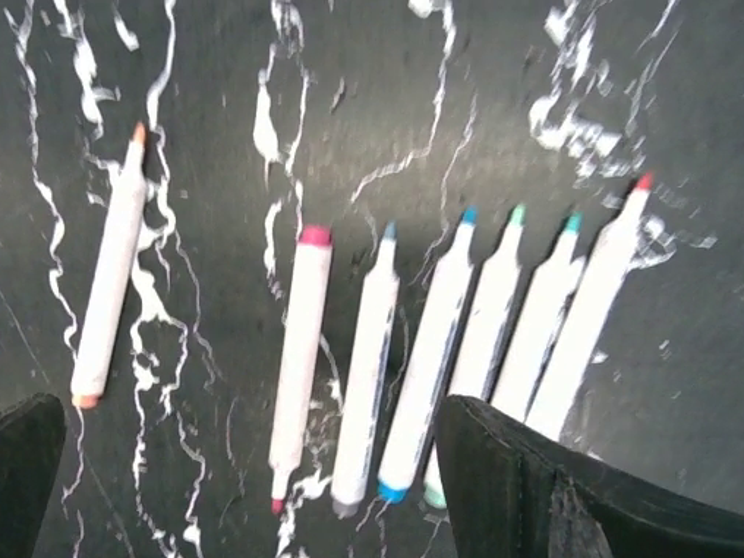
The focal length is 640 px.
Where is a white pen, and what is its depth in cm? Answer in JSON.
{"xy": [125, 211], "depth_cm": 24.4}
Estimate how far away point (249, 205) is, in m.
0.24
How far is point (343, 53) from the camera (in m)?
0.23
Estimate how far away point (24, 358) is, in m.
0.27
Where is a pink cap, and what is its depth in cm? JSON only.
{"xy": [315, 233], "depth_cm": 23.5}
